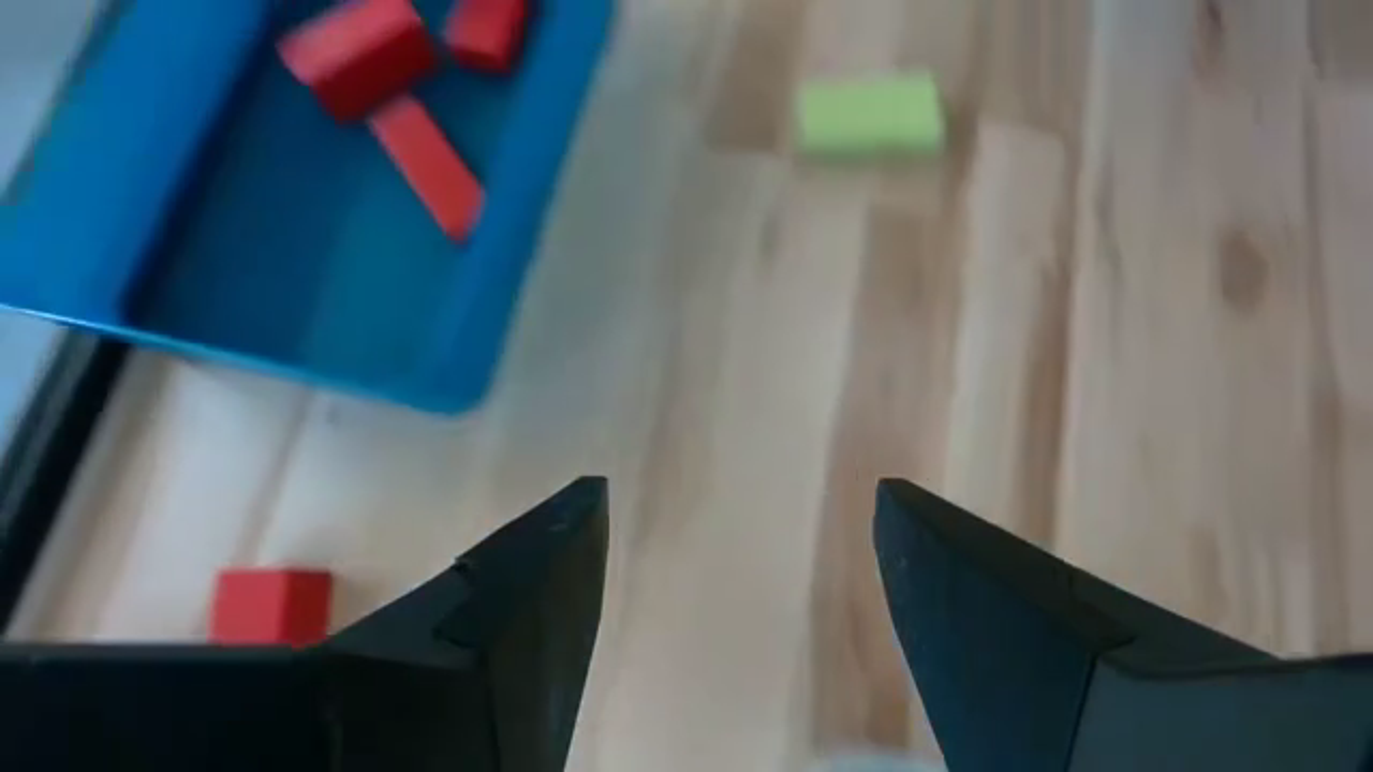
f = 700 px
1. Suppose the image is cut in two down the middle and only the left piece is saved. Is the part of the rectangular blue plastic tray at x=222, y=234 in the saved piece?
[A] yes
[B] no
[A] yes
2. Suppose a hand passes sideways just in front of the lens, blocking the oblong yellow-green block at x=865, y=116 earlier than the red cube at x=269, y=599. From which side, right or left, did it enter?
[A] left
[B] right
[B] right
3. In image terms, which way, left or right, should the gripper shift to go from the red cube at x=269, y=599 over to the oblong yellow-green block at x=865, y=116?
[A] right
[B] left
[A] right
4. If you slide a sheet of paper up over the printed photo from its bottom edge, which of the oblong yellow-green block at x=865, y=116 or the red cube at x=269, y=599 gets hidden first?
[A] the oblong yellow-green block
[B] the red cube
[B] the red cube
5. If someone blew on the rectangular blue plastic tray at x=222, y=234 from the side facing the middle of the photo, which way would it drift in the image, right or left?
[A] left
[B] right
[A] left
